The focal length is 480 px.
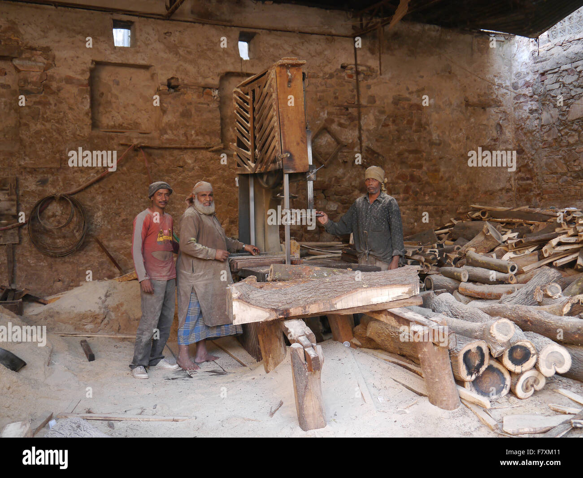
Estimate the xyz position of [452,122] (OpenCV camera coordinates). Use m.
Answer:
(3.24, -2.35, 9.56)

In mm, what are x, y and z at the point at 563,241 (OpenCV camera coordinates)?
(3213, 32, 5617)

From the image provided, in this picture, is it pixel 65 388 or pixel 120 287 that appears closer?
pixel 65 388

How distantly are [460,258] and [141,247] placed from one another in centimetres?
432

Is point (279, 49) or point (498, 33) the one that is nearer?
point (279, 49)

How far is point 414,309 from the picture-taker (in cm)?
420

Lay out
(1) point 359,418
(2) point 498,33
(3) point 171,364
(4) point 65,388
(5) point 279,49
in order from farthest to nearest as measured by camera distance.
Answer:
(2) point 498,33, (5) point 279,49, (3) point 171,364, (4) point 65,388, (1) point 359,418

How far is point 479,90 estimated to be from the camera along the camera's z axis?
383 inches

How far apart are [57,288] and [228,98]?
408 cm

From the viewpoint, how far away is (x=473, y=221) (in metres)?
8.02

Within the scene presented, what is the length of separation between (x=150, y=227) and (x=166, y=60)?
392 cm

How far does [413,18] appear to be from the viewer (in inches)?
362

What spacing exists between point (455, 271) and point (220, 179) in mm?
4048

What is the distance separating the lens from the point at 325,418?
10.3 feet

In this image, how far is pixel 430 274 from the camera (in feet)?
20.5

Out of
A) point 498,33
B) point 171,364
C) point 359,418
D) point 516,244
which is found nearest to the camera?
point 359,418

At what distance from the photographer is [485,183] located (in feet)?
32.3

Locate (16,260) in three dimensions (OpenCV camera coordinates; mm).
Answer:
(-3981, 311, 6879)

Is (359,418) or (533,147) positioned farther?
(533,147)

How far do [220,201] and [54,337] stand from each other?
3.44m

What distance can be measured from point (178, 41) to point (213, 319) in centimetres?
494

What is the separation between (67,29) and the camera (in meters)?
7.07

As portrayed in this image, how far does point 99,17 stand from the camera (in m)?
7.21
